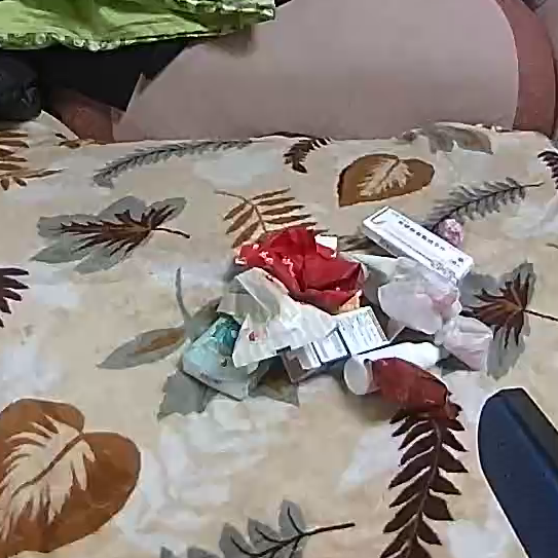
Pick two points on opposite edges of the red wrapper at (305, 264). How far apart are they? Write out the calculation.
Physical size ≈ 8.7 cm
Edge pixels: (263, 237), (352, 295)
Size in pixels = √((352 - 263)² + (295 - 237)²) = 106 px
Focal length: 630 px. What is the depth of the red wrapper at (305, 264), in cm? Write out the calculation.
Depth = focal length × physical size / size in pixels = 630 × 8.7 / 106 = 51.7 cm
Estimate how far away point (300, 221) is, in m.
0.66
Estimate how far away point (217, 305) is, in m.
0.53
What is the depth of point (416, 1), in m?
0.91
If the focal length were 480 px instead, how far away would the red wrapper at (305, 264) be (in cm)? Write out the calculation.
Depth = focal length × physical size / size in pixels = 480 × 8.7 / 106 = 39.4 cm
